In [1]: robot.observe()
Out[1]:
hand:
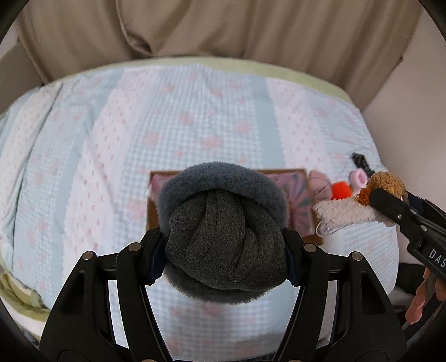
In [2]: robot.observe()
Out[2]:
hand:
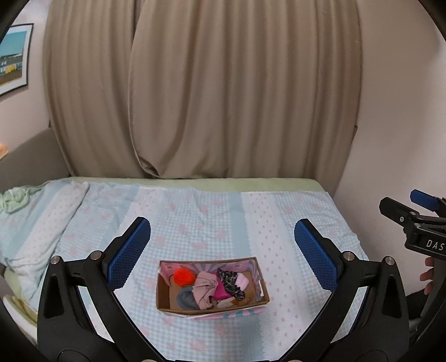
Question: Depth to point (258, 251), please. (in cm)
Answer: About 62.8 cm.

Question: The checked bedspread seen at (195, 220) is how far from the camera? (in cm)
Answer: About 77.0 cm.

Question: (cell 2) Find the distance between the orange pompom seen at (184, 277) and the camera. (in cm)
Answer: About 46.6 cm.

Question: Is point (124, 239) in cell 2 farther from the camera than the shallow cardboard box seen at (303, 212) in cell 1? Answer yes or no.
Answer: No.

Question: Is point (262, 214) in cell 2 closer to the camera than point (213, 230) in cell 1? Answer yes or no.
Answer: No.

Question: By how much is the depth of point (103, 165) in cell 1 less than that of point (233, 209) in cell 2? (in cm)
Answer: 43.4 cm.

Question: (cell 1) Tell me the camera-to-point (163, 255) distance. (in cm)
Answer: About 7.9 cm.

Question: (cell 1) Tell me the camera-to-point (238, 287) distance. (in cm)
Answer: About 6.9 cm.

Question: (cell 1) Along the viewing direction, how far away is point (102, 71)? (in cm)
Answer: About 59.6 cm.

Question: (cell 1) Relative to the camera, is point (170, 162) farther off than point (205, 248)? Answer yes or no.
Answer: Yes.

